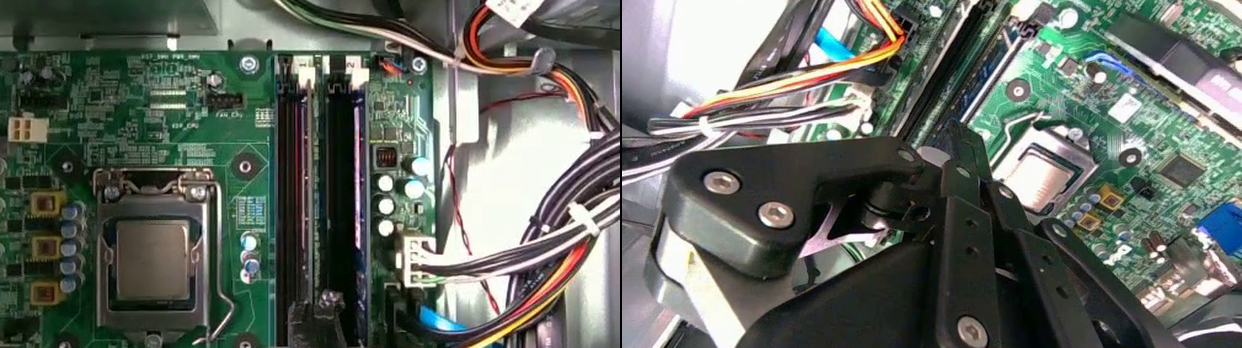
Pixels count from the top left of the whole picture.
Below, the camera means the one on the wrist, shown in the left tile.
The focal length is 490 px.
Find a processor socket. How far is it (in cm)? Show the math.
Location: (153, 256)
Opposite edges: (153, 219), (153, 300)
Apparent size = 300 − 219 = 81 px
True size ≈ 3.3 cm
Distance from the camera = focal length × true size / apparent size = 490 × 3.3 / 81 = 20.0 cm
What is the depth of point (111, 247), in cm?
19.8
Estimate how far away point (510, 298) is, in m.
0.16
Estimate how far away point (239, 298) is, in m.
0.20
